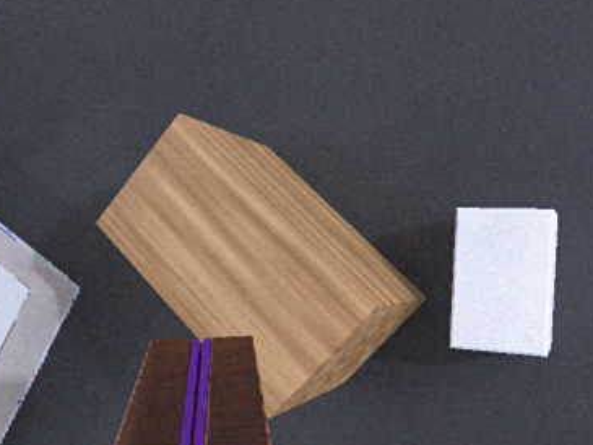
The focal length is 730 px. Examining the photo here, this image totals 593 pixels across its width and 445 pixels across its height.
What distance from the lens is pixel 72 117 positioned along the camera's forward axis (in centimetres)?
33.0

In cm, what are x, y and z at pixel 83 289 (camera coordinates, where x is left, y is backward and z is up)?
(9.7, -32.2, -3.1)

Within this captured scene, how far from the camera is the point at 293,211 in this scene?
0.23 metres

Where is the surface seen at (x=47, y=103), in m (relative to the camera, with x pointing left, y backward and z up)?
(0.116, -0.335, 0.056)

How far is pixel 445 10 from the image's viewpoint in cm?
27.2

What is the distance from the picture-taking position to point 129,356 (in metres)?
0.31

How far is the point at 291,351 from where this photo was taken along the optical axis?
0.686 feet

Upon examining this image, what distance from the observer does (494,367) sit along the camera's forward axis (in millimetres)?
258

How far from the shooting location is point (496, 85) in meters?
0.26

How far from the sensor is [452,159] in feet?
0.88
